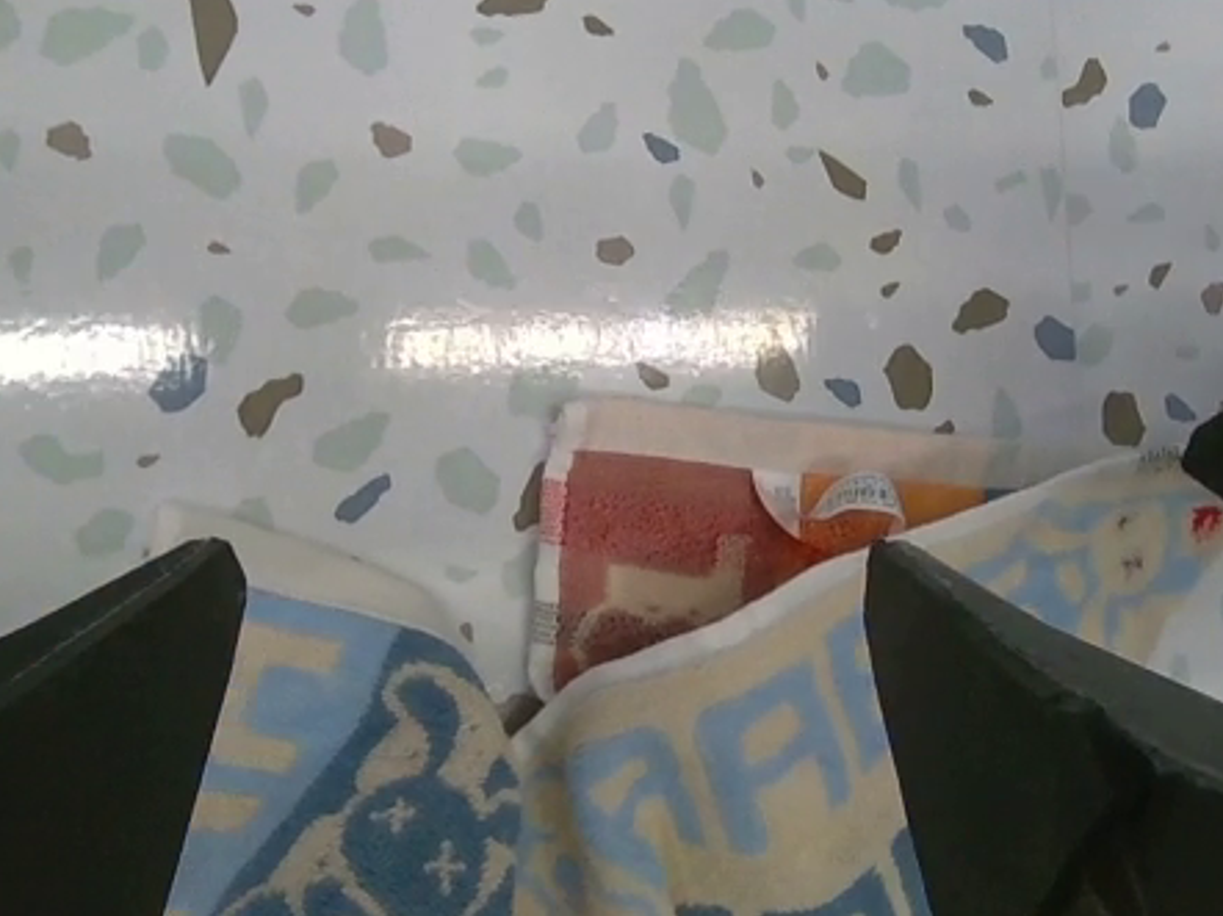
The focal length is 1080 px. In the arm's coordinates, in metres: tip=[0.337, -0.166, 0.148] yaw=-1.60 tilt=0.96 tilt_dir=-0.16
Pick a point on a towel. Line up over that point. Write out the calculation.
Towel: at (679, 510)
Going straight down, the gripper lands at: (471, 536)
Error right in the picture ≈ 0.055 m
Error up in the picture ≈ 0.007 m
Picture right, in the arm's axes = (cos(yaw), sin(yaw)) = (cos(-1.60), sin(-1.60)) = (-0.029, -1.000)
Picture up, in the arm's axes = (-sin(yaw), cos(yaw)) = (1.000, -0.029)
Move = error right × picture right + error up × picture up = 0.055 × (-0.029, -1.000) + 0.007 × (1.000, -0.029) = (0.005, -0.055) m
Target = tip + move = (0.337, -0.166) + (0.005, -0.055) = (0.342, -0.221) m
Distance to move = √(0.005² + (-0.055)²) = 0.055 m
Lined up before the move (within 0.02 m)? 0.055 ≥ 0.02, so no
